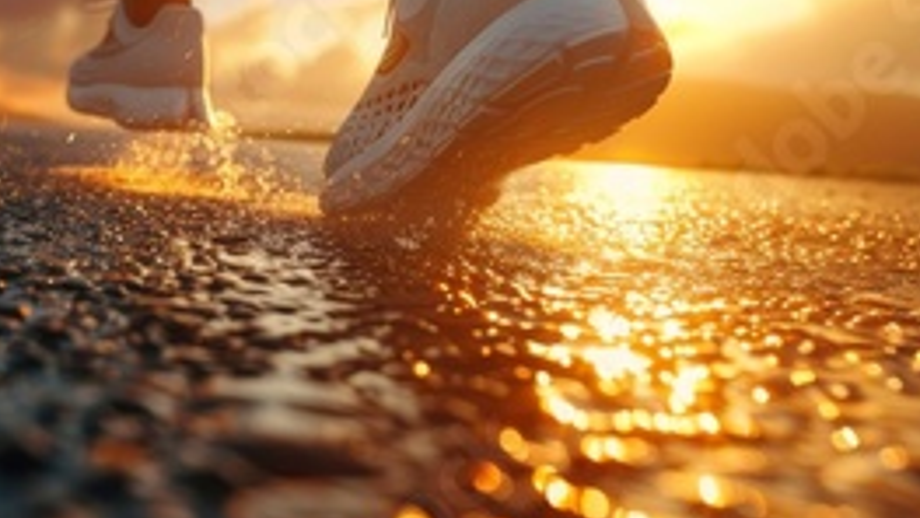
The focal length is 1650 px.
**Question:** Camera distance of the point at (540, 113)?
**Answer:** 82.8 cm

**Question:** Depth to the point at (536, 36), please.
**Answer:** 80.3 cm

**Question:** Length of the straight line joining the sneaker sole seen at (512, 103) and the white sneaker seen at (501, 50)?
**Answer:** 2.8 cm

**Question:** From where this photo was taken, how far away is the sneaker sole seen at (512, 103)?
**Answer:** 81.9 cm

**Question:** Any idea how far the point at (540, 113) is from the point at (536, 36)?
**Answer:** 4.6 cm

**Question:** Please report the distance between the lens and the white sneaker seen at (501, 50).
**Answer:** 81.2 cm

